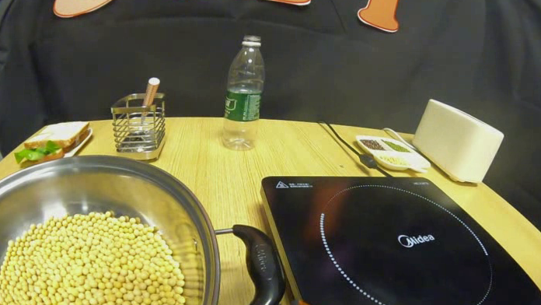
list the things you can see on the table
A pan of yellow beans, a black cooktop, a clear bottle with a green label, a metal wire basket, a sandwich, a sectioned white dish and a white toaster-like box.
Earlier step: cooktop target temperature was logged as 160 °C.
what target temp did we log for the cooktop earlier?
The logged target was 160 °C.
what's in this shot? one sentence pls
A wooden table set up for cooking, with a pan of yellow beans next to a black Midea cooktop and a few other items behind them, against a dark backdrop.
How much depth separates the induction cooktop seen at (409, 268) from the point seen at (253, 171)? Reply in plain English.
The gap is 24 cm.
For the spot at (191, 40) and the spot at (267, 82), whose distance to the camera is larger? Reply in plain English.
I'd go with the spot at (267, 82).
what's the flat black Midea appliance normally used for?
It's used to heat pots and pans for cooking.
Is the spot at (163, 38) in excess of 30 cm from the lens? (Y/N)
Y
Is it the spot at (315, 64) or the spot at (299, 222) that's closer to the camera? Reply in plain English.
It looks like the spot at (299, 222) is nearer.
